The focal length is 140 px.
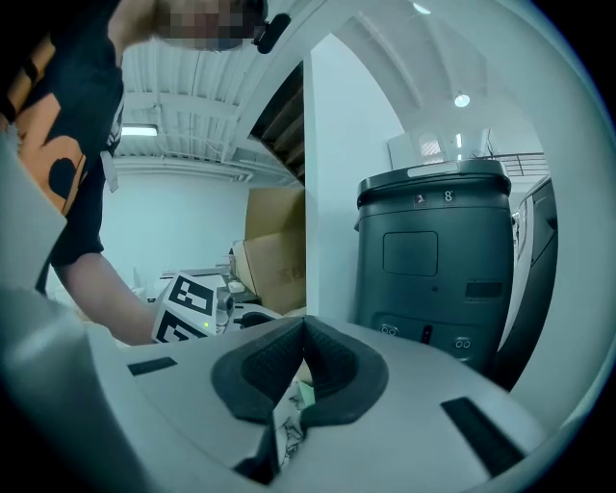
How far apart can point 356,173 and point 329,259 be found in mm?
562

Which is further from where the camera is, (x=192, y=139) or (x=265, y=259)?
(x=192, y=139)

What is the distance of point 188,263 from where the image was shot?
7.869 feet

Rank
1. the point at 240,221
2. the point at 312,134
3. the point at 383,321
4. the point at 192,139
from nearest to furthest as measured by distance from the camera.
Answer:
the point at 383,321, the point at 312,134, the point at 192,139, the point at 240,221

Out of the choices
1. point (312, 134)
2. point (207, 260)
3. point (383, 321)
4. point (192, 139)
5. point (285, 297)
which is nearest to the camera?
point (383, 321)

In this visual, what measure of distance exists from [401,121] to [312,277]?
224.48 inches

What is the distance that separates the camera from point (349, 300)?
2.508 feet

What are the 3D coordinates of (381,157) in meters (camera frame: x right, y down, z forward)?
(0.680, -0.766, 1.106)

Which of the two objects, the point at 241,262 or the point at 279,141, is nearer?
the point at 241,262

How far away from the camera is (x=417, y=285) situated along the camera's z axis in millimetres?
346

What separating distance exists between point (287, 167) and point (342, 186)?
6.080ft

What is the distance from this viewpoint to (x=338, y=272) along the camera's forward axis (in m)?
0.702

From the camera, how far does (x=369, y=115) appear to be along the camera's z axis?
1.034 meters

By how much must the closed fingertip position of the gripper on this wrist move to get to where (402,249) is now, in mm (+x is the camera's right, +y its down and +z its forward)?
(294, -31, 276)

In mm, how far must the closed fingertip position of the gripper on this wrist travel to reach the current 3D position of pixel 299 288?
777

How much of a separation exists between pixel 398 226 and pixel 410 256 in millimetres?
95

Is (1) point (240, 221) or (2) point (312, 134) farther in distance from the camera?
(1) point (240, 221)

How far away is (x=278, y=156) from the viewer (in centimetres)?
207.9

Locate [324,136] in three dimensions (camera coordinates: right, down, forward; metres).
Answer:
(0.099, -0.556, 0.655)

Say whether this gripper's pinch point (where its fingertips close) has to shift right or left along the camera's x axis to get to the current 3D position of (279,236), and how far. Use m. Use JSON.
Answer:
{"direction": "left", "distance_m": 0.138}

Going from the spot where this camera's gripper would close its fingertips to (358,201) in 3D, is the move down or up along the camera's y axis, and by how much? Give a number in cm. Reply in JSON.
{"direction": "up", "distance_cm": 20.2}

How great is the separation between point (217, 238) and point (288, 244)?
2.609m

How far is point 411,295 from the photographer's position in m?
0.356

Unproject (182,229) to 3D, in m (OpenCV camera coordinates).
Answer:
(-2.422, -0.254, 2.332)

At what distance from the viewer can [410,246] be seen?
0.367 meters

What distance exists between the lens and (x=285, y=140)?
5.831ft

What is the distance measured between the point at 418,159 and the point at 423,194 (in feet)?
3.871
